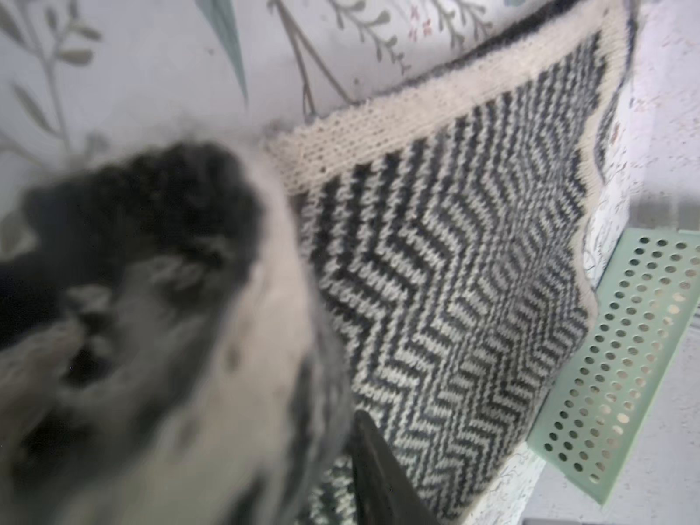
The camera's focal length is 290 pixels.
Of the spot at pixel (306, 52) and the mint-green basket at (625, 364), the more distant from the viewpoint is the mint-green basket at (625, 364).
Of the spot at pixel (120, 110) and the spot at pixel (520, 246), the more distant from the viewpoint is the spot at pixel (520, 246).
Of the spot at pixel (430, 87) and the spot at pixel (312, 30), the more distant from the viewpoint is the spot at pixel (430, 87).
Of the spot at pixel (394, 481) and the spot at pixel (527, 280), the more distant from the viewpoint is the spot at pixel (527, 280).
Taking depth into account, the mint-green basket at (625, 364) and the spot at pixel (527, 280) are 30.7 centimetres apart.
